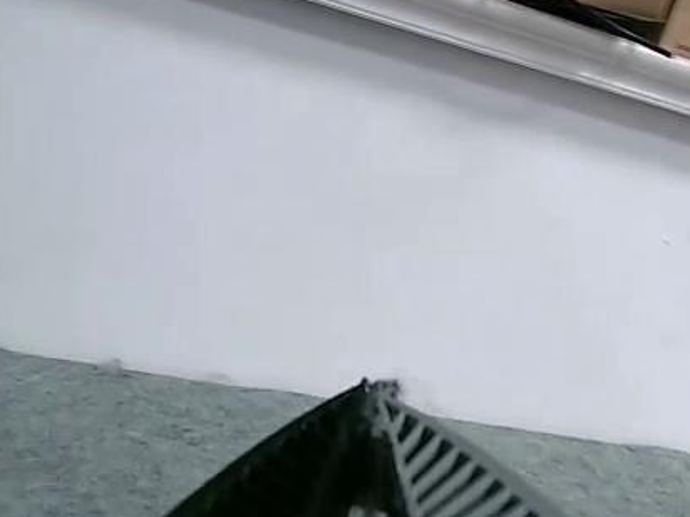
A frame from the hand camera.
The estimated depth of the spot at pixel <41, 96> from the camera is 0.41 m.
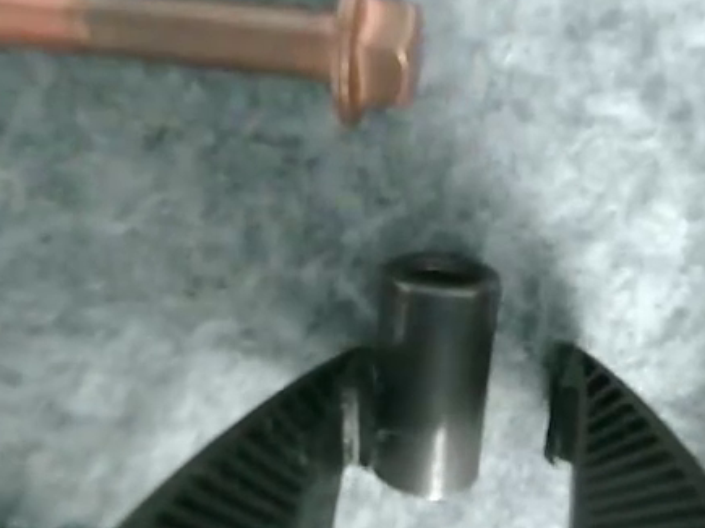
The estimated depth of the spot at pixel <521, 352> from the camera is 0.12 m.
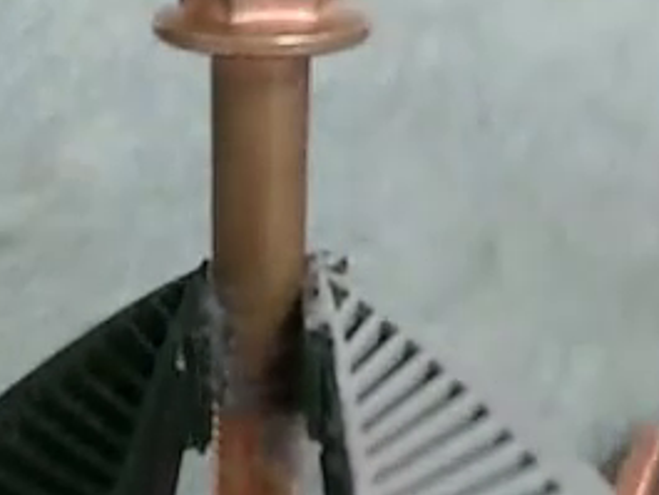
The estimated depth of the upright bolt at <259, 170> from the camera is 0.11 m.
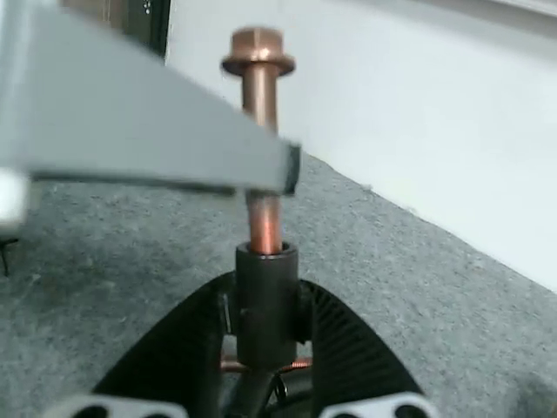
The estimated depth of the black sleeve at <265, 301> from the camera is 0.11 m.
